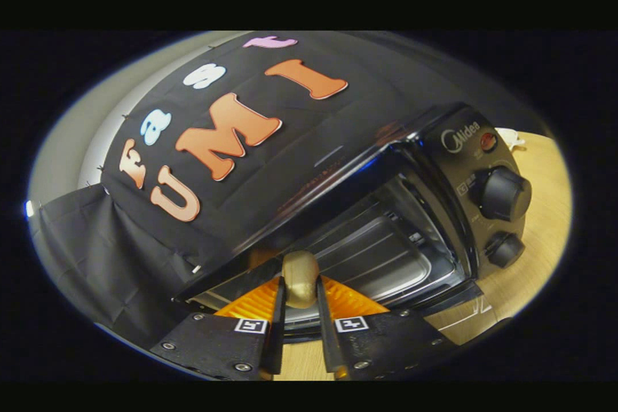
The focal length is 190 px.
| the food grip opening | 2.6 centimeters |
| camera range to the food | 13.3 centimeters |
